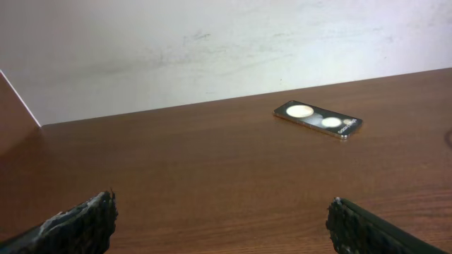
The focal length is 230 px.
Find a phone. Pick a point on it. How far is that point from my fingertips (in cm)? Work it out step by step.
Where the fingertips would meet: pixel (224, 208), depth ~ 9.5 cm
Phone: pixel (337, 124), depth ~ 42.9 cm
Ahead = object depth - fingertip depth = 42.9 - 9.5 = 33.4 cm
Right of the fingertips ~ 21.0 cm
Down from the fingertips ~ -3.9 cm
Distance = sqrt(ahead**2 + right**2 + down**2) = sqrt(33.4**2 + 21.0**2 + (-3.9)**2) = 39.6 cm
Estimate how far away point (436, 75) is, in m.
0.558
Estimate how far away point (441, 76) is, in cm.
54.8
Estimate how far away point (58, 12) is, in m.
0.516
